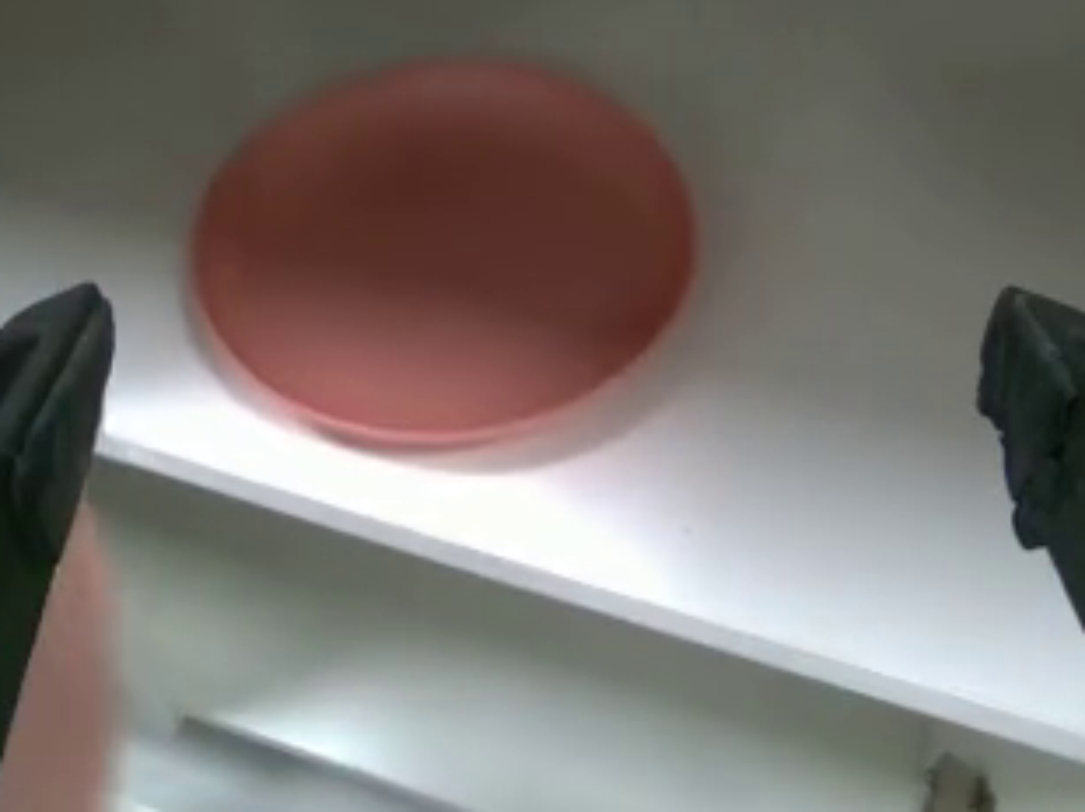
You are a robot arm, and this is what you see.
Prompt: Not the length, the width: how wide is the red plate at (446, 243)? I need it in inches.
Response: 6.1 inches

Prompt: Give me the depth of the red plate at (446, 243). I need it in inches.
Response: 14.6 inches

